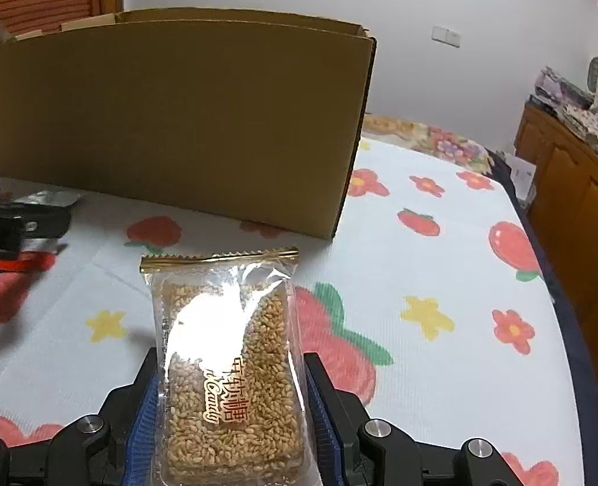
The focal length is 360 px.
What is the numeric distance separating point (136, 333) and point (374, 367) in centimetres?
11.0

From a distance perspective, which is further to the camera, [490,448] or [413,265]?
[413,265]

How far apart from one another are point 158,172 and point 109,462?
0.183 metres

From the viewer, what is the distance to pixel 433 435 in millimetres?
129

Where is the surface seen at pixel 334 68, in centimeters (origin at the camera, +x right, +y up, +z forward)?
(2.0, 8.2, 15.5)

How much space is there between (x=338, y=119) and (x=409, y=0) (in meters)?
1.970

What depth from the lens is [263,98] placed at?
17.0cm

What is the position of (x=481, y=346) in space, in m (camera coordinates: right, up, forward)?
(0.103, -0.054, 0.172)

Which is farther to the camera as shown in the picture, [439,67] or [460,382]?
[439,67]

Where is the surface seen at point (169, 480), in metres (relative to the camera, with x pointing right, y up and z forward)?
(-0.032, -0.064, 0.075)

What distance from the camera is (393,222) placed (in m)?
0.252

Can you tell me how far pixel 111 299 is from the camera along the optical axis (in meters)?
0.157

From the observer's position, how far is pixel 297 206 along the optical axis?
0.684 ft

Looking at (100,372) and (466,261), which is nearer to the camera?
(100,372)

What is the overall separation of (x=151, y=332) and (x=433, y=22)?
6.905ft

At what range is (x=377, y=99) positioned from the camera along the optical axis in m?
1.949

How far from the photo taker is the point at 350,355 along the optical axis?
0.156m

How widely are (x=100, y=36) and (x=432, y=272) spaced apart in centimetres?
24.1

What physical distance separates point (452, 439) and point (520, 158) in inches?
84.87

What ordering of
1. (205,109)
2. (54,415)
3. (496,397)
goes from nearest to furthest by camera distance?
1. (54,415)
2. (496,397)
3. (205,109)

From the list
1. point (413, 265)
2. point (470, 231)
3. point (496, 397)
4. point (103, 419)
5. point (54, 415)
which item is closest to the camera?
point (103, 419)

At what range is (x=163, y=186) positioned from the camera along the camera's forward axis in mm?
214

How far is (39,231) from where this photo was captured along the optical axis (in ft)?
0.479
